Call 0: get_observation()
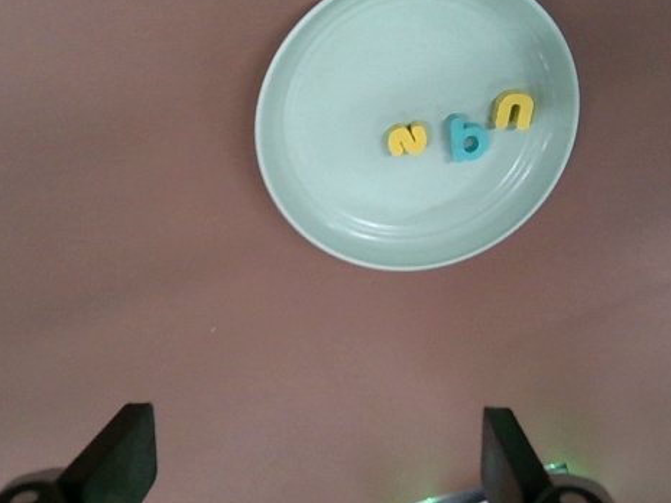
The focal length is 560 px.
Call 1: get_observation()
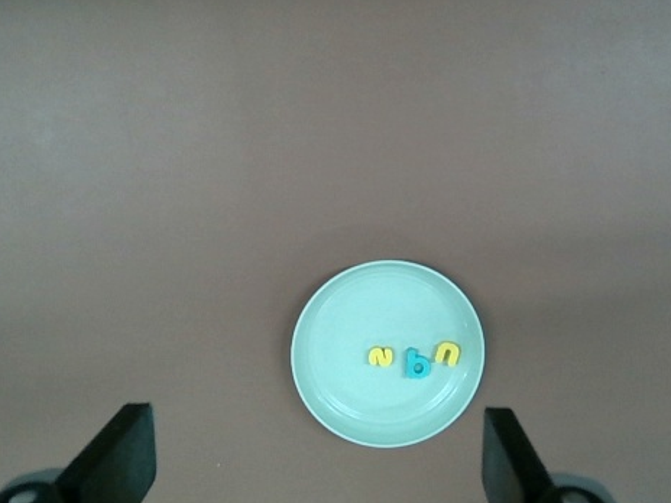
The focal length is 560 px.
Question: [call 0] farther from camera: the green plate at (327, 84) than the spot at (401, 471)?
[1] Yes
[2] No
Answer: [2]

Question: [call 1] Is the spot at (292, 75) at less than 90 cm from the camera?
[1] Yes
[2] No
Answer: [1]

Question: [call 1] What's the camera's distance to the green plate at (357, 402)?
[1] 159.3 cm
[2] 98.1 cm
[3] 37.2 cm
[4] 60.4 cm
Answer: [4]

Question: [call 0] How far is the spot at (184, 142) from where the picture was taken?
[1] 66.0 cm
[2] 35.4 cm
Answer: [2]

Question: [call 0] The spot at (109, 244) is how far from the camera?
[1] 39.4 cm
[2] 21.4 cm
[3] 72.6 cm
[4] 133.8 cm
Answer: [1]

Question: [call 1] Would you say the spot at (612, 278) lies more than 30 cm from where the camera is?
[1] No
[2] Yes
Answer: [2]

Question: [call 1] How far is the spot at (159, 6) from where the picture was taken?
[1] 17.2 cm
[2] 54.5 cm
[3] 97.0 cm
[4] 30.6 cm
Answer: [2]

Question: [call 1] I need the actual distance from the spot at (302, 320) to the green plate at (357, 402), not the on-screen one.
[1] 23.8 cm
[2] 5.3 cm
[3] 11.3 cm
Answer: [3]

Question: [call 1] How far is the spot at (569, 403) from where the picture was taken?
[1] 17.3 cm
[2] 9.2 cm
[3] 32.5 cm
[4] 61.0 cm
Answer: [4]

